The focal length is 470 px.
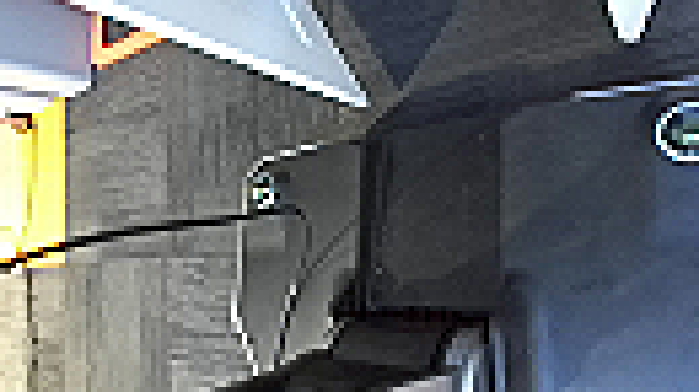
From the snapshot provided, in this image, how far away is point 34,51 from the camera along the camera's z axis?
1.44 metres

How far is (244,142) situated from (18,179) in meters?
1.29

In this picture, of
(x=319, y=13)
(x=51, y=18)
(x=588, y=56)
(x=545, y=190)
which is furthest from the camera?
(x=51, y=18)

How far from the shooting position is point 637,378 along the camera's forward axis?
16.94 inches

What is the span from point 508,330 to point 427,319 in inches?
3.54

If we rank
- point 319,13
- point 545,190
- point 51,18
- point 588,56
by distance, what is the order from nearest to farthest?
1. point 545,190
2. point 588,56
3. point 319,13
4. point 51,18

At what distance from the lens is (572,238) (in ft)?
1.59

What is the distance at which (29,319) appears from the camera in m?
1.74

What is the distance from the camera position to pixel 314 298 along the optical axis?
2.177 feet

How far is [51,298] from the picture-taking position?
5.440 feet

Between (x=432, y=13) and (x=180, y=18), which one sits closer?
(x=180, y=18)

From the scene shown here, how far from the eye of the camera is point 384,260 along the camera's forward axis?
641 millimetres

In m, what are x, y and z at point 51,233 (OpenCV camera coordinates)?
(-1.084, 0.137, 1.694)

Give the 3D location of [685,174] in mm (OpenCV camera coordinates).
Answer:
(314, -20, 438)

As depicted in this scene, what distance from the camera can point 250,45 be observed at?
27.22 inches

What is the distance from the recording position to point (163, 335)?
128.6 cm

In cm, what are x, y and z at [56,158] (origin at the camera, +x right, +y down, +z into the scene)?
(-107.4, -13.8, 171.3)

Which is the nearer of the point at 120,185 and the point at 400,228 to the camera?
the point at 400,228

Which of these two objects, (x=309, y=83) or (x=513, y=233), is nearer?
(x=513, y=233)

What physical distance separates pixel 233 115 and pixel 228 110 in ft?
0.09

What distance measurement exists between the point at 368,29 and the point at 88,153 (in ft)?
3.65

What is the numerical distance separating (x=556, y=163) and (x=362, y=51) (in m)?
0.59

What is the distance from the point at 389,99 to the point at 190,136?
1.976ft
